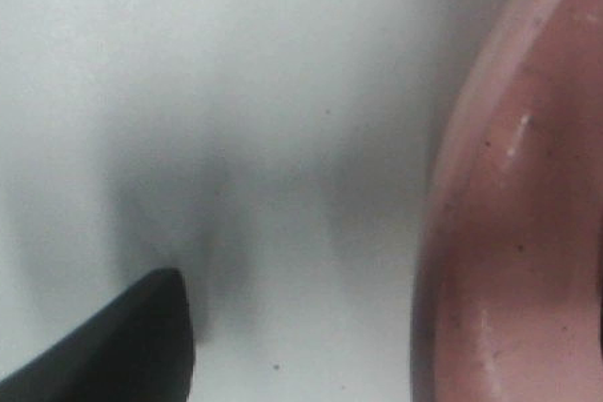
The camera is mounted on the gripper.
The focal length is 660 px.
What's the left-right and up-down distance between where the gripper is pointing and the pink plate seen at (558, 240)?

right 1.2 inches; up 0.5 inches

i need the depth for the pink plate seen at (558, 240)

4.6 inches

